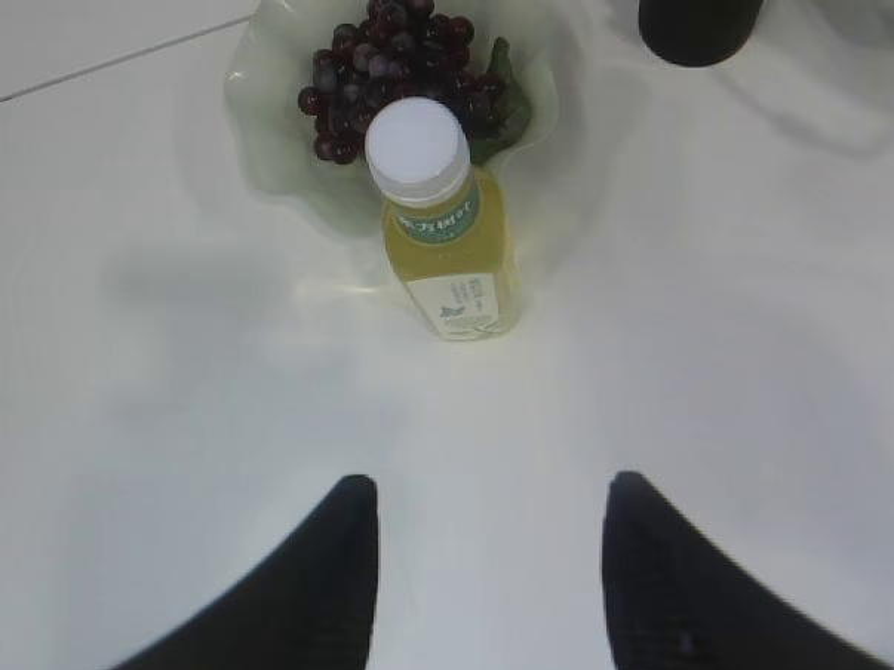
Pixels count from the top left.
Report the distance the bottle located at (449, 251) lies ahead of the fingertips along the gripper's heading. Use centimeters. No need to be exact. 23
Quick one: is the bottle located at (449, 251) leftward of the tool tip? yes
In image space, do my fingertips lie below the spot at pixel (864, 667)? no
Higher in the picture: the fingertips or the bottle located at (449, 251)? the bottle located at (449, 251)
